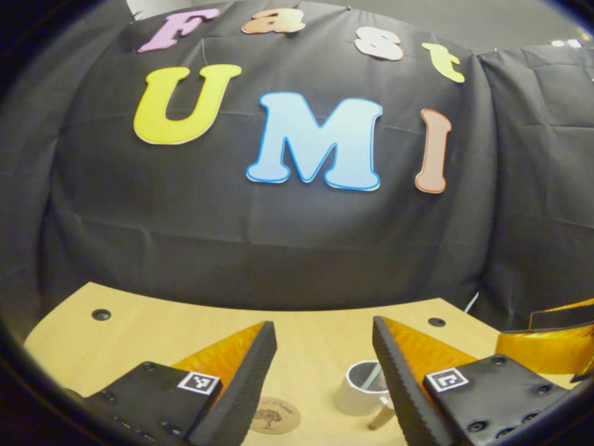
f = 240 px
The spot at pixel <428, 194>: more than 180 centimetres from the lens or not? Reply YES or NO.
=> NO
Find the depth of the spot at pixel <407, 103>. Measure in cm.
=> Estimated at 70.1 centimetres.
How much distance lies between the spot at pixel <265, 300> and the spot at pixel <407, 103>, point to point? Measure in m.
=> Somewhere around 0.936 metres.
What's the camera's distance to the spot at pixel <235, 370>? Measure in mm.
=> I'd estimate 84 millimetres.
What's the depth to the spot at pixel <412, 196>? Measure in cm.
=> Close to 71.8 centimetres.
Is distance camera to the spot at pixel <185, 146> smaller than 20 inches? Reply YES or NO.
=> NO
